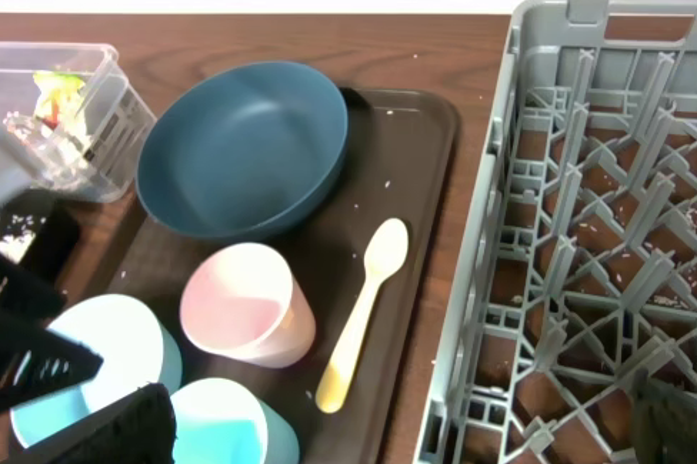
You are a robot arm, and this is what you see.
Which side of the grey rack at [656, 259] do I nudge, left or right, so it ends up closer to the middle of the image?
[A] left [B] right
Answer:
B
To push the small light blue cup at [236, 444] toward the gripper, which side of it should your hand go on, left or right, as seen from the camera?
[A] right [B] left
Answer:
B
Which is nearer to bumping into the bottom border of the picture: the pink cup at [246, 311] or the small light blue cup at [236, 444]?
[A] the pink cup [B] the small light blue cup
Answer:
B
